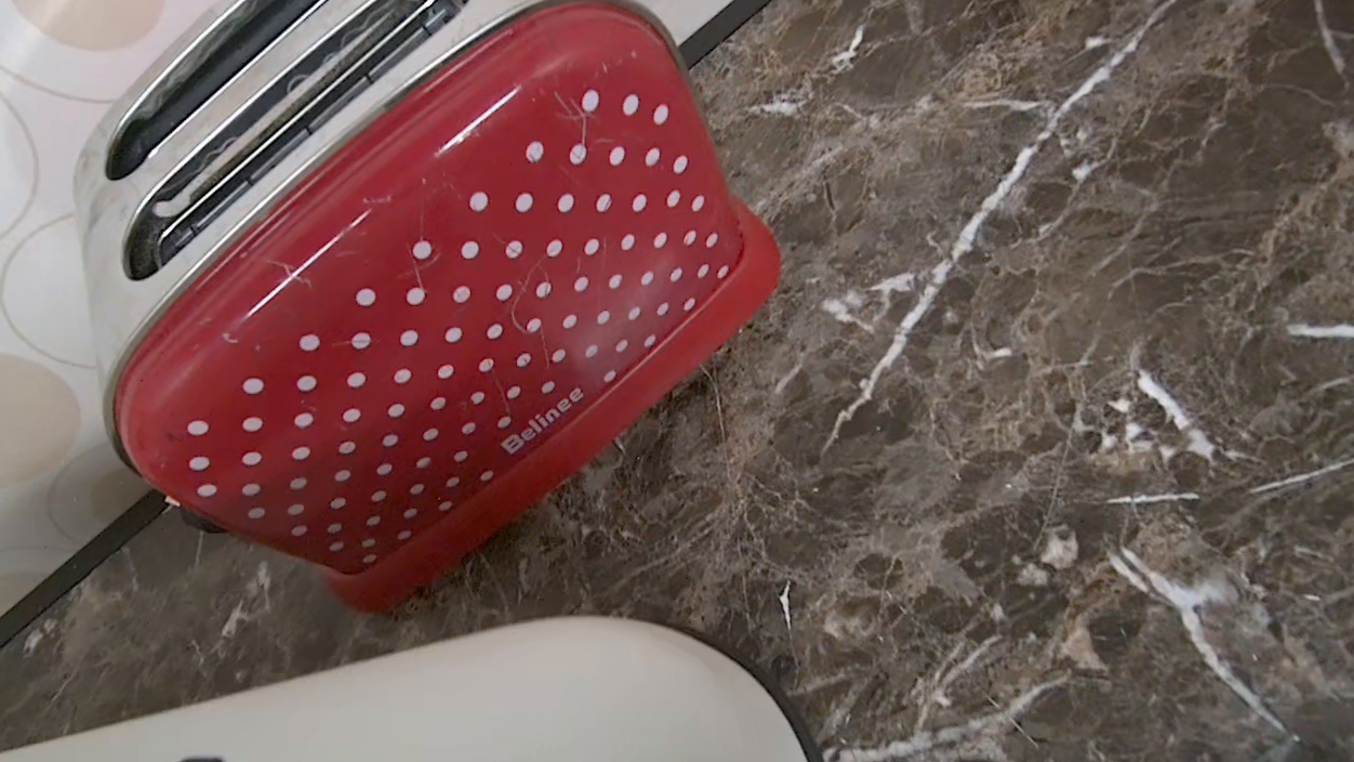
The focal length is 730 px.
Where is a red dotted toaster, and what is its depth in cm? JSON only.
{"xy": [426, 246], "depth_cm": 24.1}
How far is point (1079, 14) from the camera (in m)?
0.371
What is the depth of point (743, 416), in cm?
35.7
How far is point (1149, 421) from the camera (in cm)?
29.9
